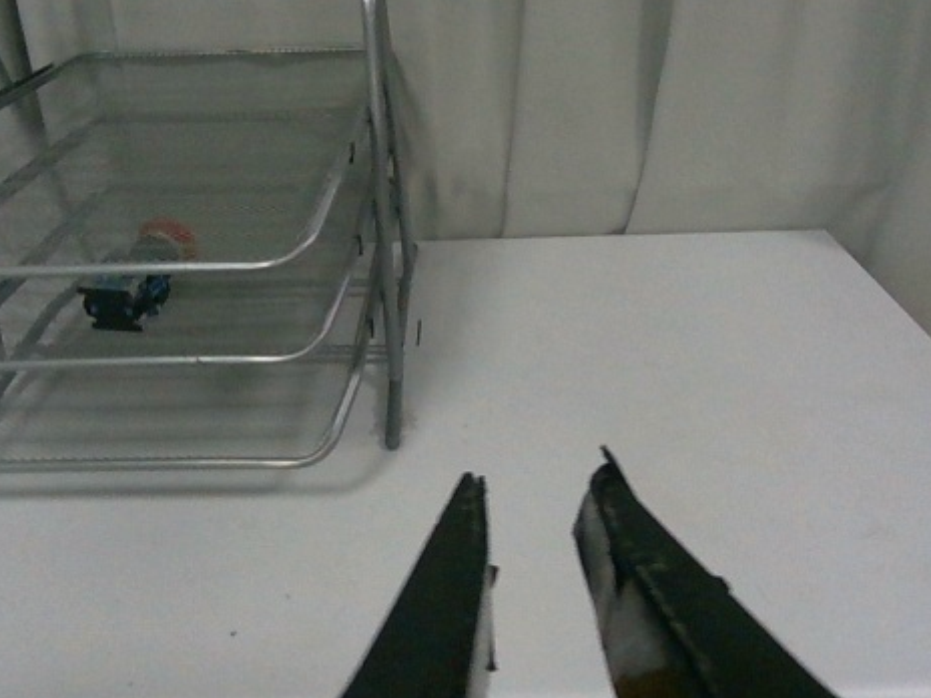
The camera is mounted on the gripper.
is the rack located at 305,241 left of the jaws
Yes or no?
yes
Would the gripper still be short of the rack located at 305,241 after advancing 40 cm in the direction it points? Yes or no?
no
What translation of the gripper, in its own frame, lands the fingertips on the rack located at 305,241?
left by 7.1 cm / down by 9.3 cm / forward by 26.9 cm
